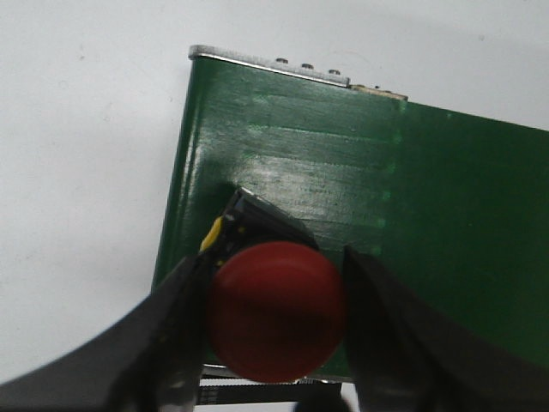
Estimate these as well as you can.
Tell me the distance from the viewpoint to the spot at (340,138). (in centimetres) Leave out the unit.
21.7
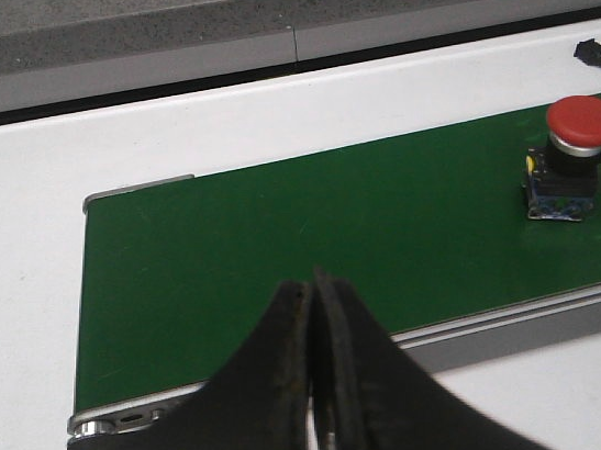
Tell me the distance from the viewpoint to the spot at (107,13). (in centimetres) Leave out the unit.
47.5
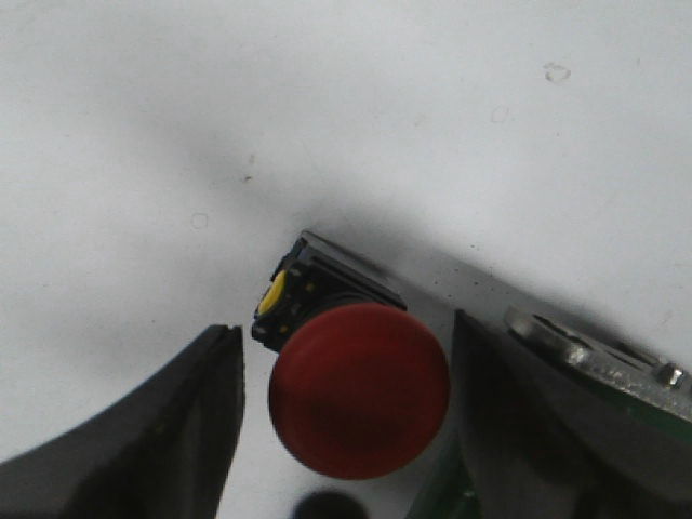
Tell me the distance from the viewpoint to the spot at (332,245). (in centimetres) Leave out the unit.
17.7
